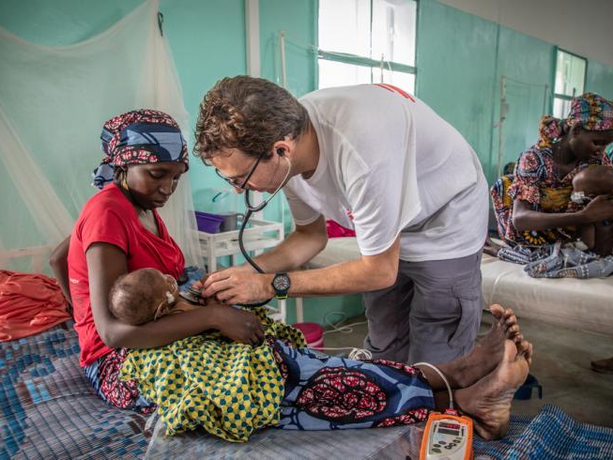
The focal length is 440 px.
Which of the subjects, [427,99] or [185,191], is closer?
[185,191]

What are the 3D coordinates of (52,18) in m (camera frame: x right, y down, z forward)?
(-1.29, -1.07, 2.18)

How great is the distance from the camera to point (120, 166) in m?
1.58

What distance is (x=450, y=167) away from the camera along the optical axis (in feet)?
4.23

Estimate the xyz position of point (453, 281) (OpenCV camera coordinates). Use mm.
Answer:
(450, 157, 1349)

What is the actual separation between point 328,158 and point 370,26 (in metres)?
2.96

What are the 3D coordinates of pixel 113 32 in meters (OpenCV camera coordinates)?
(-1.00, -1.02, 2.24)

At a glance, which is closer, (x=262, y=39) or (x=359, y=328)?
(x=262, y=39)

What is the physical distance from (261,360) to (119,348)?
498 millimetres

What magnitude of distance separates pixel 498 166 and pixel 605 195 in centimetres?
286

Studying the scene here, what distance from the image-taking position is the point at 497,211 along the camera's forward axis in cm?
281

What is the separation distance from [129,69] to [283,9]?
1.31 m

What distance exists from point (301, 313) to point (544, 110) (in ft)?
15.6

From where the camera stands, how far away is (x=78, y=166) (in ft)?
7.08

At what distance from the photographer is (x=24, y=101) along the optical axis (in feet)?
6.50

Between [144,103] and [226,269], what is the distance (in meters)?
1.46

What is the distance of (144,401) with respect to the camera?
1.31m

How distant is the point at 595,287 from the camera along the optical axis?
7.23 feet

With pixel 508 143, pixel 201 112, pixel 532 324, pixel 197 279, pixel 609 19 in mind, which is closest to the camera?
pixel 201 112

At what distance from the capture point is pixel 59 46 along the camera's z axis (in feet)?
7.02

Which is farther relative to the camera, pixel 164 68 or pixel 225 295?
pixel 164 68

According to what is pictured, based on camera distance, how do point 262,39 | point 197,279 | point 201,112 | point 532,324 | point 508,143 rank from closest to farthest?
point 201,112, point 197,279, point 262,39, point 532,324, point 508,143

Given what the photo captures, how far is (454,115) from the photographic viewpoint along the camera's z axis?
4.60 m
